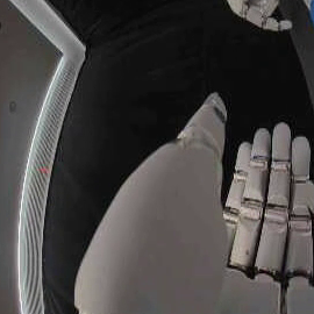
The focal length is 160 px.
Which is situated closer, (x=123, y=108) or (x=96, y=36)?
(x=123, y=108)

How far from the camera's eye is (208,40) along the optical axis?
31.03 inches

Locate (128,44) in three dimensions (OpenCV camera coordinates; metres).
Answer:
(-0.261, -0.727, 1.196)

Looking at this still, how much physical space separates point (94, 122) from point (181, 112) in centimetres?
67.0

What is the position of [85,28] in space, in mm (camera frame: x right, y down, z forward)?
(-756, -1003, 1349)

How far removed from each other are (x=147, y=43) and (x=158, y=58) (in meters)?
0.215

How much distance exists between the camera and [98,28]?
135.2 cm

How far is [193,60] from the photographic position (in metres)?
0.813

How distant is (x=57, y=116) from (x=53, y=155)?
0.291 meters

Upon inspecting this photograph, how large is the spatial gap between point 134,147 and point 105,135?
0.890 ft

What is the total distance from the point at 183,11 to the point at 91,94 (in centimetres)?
87.9

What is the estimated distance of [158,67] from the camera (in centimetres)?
93.5

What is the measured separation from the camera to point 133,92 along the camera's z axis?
98.3 centimetres

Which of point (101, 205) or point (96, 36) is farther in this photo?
point (96, 36)

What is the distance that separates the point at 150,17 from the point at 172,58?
557 millimetres

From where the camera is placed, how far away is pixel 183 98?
774mm

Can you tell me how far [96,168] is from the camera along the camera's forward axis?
3.164 feet

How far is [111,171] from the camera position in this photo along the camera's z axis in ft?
2.928

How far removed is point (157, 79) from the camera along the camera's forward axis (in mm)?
907

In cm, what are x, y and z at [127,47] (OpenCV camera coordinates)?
(-26.8, -70.8, 119.4)
